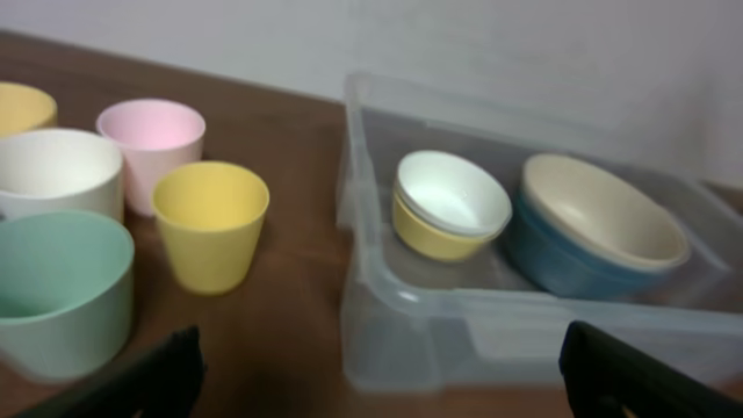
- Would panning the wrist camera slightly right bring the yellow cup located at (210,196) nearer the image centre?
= no
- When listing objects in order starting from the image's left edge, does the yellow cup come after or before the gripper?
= before
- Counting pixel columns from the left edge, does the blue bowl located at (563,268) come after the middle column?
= yes
